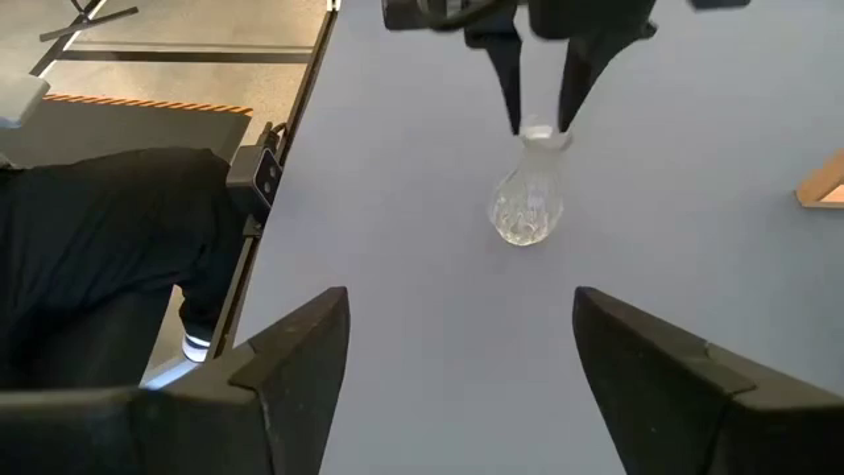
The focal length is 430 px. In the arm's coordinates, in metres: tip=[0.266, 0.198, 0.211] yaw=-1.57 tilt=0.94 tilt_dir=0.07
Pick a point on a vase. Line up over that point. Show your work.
Vase: pixel (530, 210)
Where the gripper would land: (466, 434)
Gap right in the picture: about 0.063 m
Gap up in the picture: about 0.165 m
Picture right, in the arm's axes = (cos(yaw), sin(yaw)) = (cos(-1.57), sin(-1.57)) = (0.001, -1.000)
Picture up, in the arm's axes = (-sin(yaw), cos(yaw)) = (1.000, 0.001)
Move = gap right * picture right + gap up * picture up = 0.063 * (0.001, -1.000) + 0.165 * (1.000, 0.001) = (0.165, -0.063) m
Goal = tip + move = (0.266, 0.198) + (0.165, -0.063) = (0.431, 0.135) m
Length of the move = sqrt(0.165^2 + (-0.063)^2) = 0.177 m
Lined up before moving (within 0.02 m)? 0.177 >= 0.02, so no
